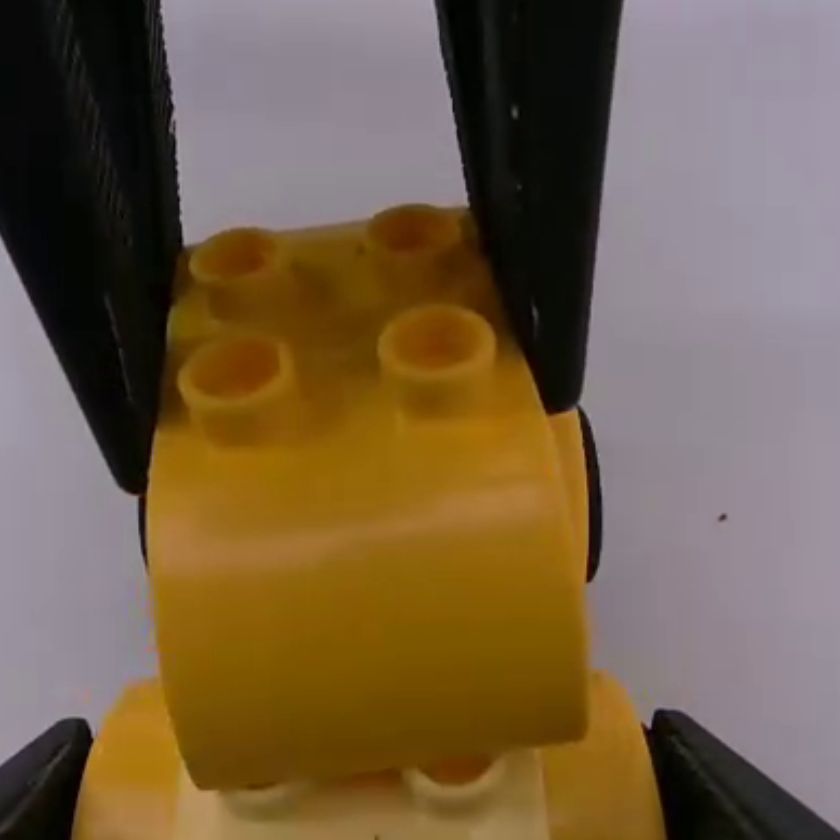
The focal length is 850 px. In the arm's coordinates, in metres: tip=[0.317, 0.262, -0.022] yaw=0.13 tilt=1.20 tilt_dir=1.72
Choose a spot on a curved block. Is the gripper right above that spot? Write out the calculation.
Curved block: at (366, 618)
Spot straight below the gripper: (374, 764)
Error right in the image ≈ 0.002 m
Error up in the image ≈ -0.003 m
Image right, in the arm's axes = (cos(yaw), sin(yaw)) = (cos(0.13), sin(0.13)) = (0.992, 0.130)
Image up, in the arm's axes = (-sin(yaw), cos(yaw)) = (-0.130, 0.992)
Move = error right × image right + error up × image up = 0.002 × (0.992, 0.130) + (-0.003) × (-0.130, 0.992) = (0.002, -0.003) m
Goal = tip + move = (0.317, 0.262) + (0.002, -0.003) = (0.319, 0.259) m
Distance to move = √(0.002² + (-0.003)²) = 0.004 m
Lined up (within 0.02 m)? 0.004 < 0.02, so yes
